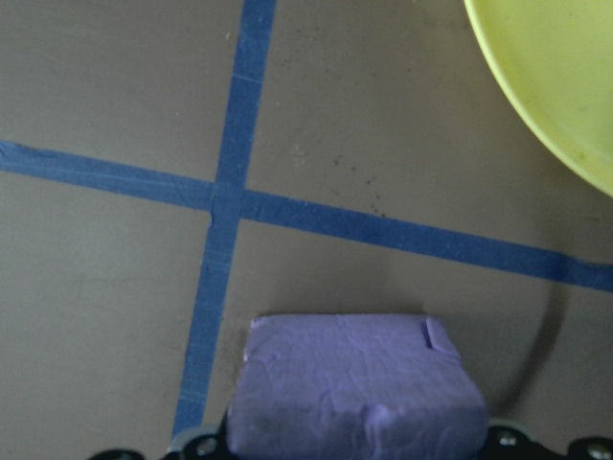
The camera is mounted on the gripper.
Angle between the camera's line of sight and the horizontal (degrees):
79°
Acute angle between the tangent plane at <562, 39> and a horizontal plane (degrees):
5°
